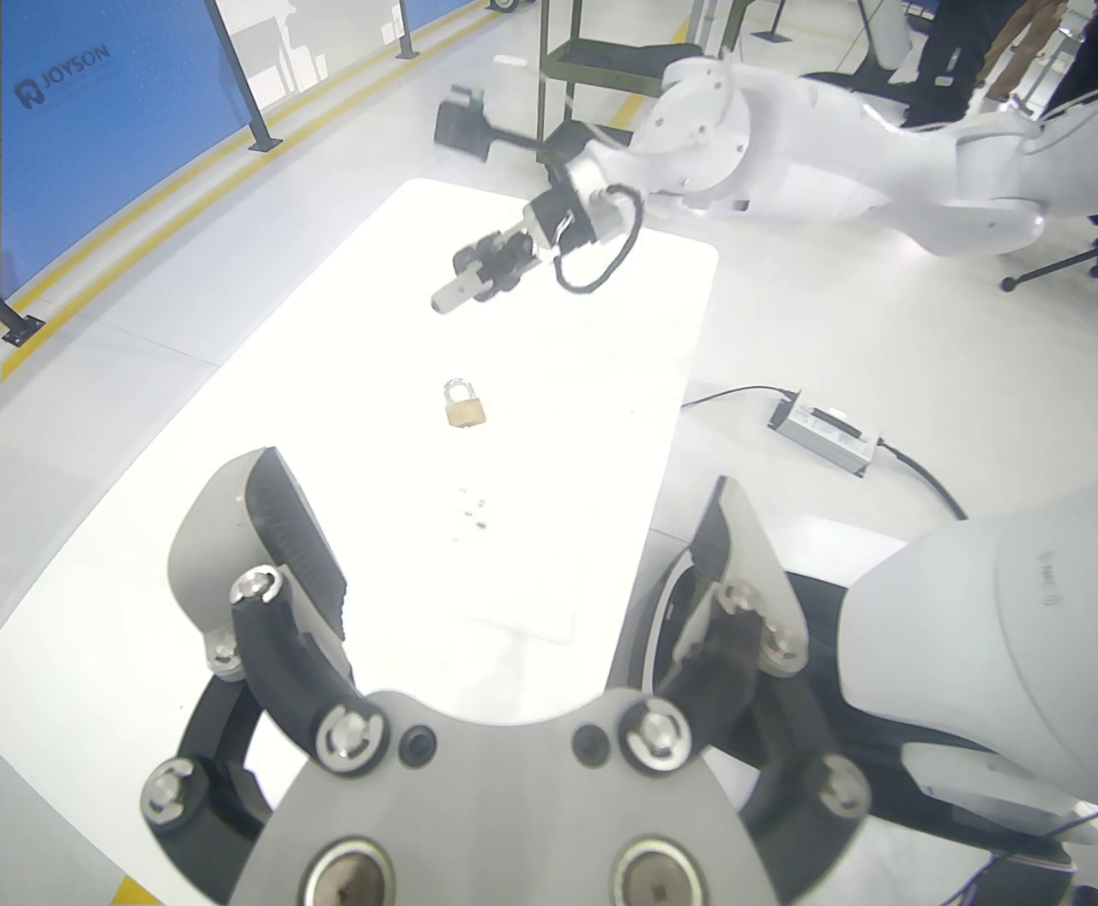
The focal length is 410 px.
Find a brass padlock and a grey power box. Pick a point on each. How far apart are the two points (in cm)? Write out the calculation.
Brass padlock: pixel (463, 413), depth ~ 50.3 cm
Grey power box: pixel (821, 429), depth ~ 112.7 cm
Difference across the image ~ 92.0 cm
Depth difference = 112.7 - 50.3 = 62.4 cm
Straight-line distance = sqrt(difference across the image**2 + depth difference**2) = sqrt(92.0**2 + 62.4**2) = 111.2 cm
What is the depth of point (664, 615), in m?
0.76
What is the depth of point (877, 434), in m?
1.12
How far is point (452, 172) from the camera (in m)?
1.95
